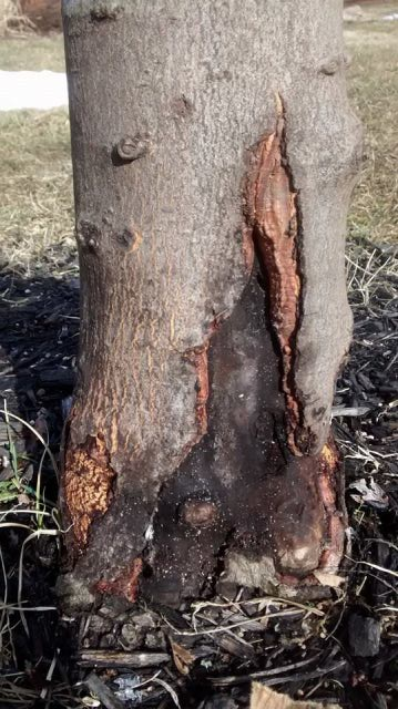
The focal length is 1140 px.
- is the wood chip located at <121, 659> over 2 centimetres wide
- no
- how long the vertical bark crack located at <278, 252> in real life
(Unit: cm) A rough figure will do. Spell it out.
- twenty-five centimetres
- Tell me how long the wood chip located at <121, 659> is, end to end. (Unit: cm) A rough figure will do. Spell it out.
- seven centimetres
